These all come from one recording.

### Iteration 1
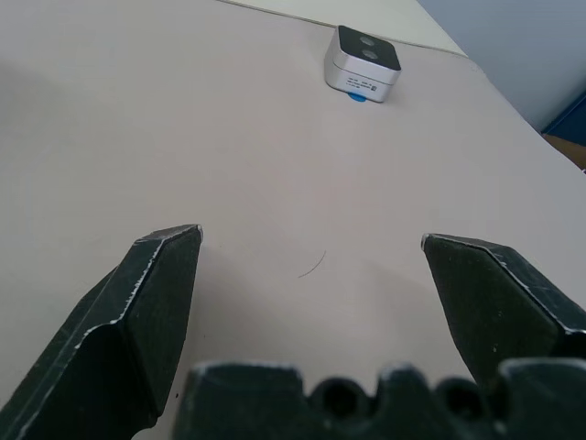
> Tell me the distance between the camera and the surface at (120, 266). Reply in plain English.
Around 6.7 centimetres.

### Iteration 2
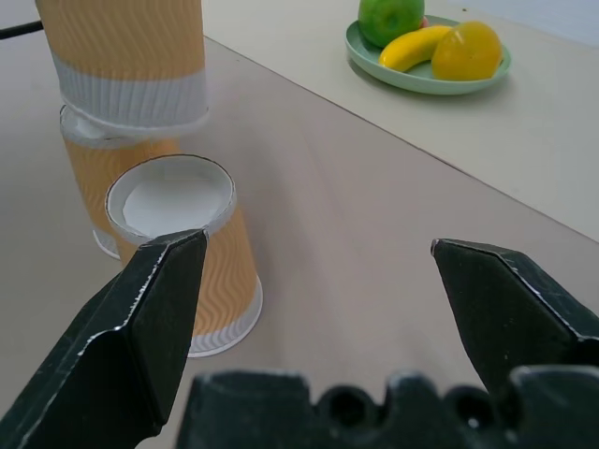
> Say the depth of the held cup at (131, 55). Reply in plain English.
I'd estimate 14.5 centimetres.
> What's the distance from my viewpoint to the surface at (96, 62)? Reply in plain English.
Its depth is about 14.7 centimetres.
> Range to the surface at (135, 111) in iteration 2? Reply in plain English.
Close to 16.0 centimetres.
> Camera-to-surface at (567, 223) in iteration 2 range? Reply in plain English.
It's 27.1 centimetres away.
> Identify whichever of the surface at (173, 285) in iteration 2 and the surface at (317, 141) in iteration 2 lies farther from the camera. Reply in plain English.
Farther: the surface at (317, 141) in iteration 2
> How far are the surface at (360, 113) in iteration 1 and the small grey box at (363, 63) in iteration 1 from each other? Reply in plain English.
~2.9 centimetres
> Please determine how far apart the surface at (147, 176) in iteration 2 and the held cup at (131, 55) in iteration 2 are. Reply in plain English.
It's about 4.9 centimetres.
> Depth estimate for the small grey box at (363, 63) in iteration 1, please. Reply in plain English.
21.8 centimetres, roughly.
